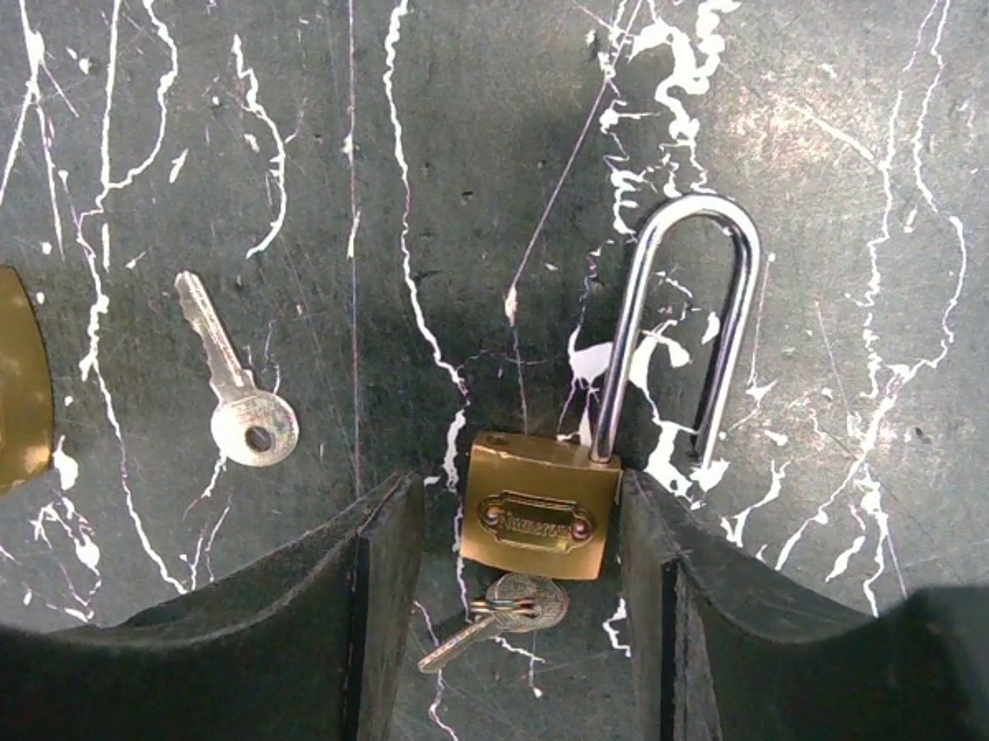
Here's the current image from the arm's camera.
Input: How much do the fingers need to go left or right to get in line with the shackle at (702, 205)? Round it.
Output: 4 cm to the right
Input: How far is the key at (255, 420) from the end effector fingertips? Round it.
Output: 6 cm
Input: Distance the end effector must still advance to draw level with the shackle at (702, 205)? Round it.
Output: 3 cm
